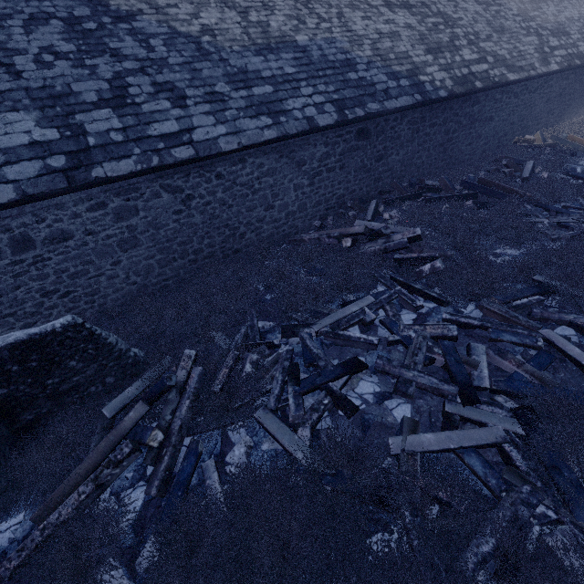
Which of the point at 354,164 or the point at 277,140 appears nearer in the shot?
the point at 277,140

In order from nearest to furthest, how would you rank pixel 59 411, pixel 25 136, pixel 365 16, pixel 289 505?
pixel 289 505 < pixel 59 411 < pixel 25 136 < pixel 365 16

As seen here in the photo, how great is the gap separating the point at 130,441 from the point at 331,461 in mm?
2457

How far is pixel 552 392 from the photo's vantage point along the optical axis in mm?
3816

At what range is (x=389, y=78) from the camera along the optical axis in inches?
342

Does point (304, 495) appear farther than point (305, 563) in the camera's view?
Yes

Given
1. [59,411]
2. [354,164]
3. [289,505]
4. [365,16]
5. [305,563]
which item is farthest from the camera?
[365,16]

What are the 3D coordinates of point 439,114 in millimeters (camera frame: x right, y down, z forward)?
(4929, -5936, 9766)

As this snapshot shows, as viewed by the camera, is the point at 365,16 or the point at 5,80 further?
the point at 365,16

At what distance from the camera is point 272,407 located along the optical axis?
161 inches

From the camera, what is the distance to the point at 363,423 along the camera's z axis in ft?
12.8

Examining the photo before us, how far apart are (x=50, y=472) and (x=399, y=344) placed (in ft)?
17.2

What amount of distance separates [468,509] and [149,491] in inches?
138

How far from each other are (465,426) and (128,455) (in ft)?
13.6

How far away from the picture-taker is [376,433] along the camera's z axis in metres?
3.77

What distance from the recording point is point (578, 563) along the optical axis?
8.04 feet

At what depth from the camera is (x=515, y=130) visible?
42.5 ft

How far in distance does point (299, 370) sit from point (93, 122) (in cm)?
597

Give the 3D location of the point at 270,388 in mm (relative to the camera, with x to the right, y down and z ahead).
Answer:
(-323, 1449, 4395)

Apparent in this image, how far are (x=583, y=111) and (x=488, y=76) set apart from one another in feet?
35.8

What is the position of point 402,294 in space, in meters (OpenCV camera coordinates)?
(2.20, 0.05, 5.80)

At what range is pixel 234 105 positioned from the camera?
6.65 meters

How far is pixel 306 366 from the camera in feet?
15.5
